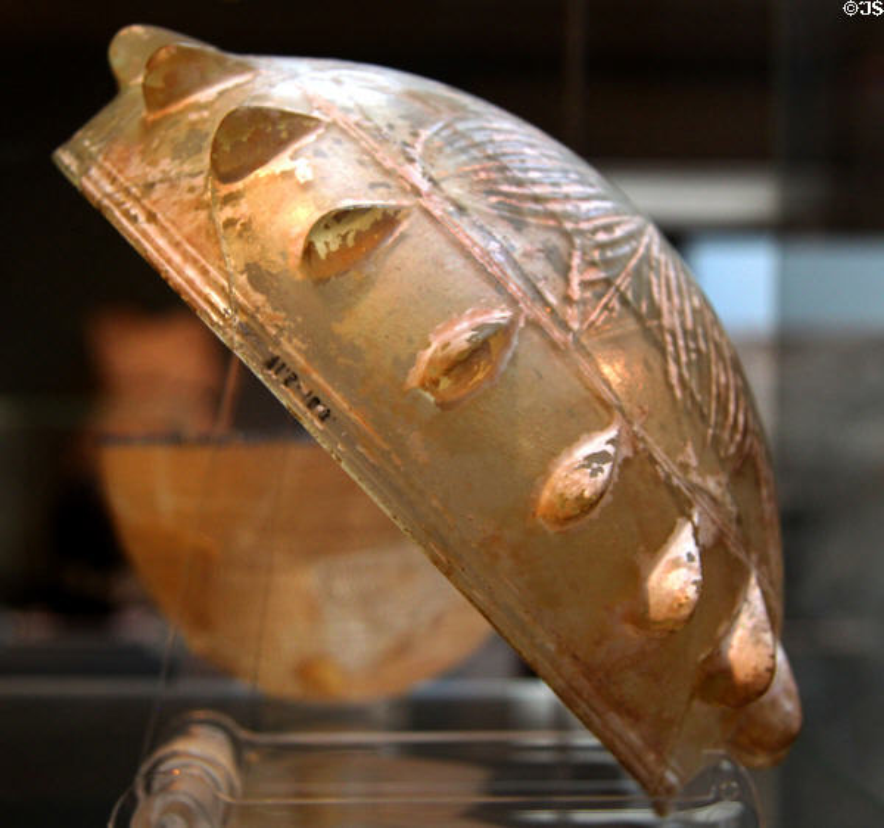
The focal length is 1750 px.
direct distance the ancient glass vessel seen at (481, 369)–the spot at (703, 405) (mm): 51
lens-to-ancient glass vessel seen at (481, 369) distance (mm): 310
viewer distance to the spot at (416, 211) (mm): 317
